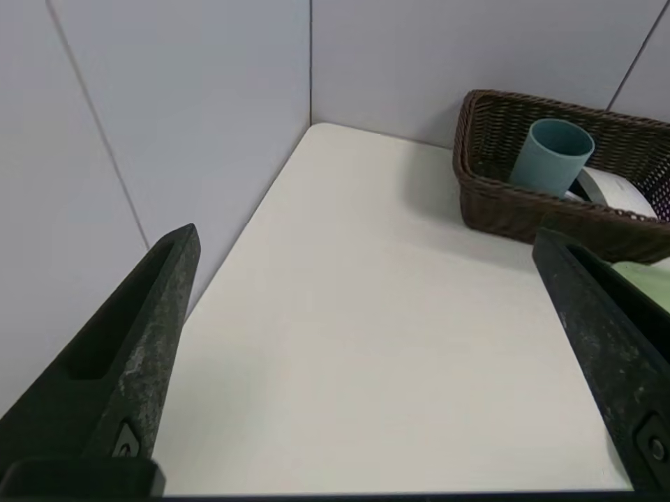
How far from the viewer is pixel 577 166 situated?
49.4 centimetres

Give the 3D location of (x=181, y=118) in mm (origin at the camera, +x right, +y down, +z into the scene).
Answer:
(-132, -113, 384)

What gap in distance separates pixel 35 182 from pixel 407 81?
1.638ft

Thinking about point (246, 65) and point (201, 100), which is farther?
point (246, 65)

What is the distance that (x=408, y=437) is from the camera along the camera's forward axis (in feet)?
1.29

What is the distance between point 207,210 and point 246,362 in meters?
0.16

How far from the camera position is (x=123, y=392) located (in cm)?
7.3

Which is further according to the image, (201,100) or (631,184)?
(631,184)

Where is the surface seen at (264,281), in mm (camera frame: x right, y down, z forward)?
(-78, 34, 502)

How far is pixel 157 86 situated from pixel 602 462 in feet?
1.57

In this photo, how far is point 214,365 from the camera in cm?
43.2

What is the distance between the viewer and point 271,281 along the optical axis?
1.649 ft

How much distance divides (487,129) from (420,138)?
0.347ft

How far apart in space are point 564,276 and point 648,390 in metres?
0.03

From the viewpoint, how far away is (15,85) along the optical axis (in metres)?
0.23

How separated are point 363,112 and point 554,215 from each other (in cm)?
32.6

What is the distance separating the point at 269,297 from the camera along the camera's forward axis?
48.8 centimetres

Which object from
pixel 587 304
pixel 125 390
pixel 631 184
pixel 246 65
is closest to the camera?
pixel 125 390

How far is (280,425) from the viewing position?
39.6cm

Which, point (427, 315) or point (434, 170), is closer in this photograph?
point (427, 315)

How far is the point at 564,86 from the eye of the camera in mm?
568

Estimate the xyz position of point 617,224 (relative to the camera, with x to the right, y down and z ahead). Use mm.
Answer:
(296, -27, 468)

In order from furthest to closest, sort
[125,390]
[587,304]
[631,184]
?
1. [631,184]
2. [587,304]
3. [125,390]
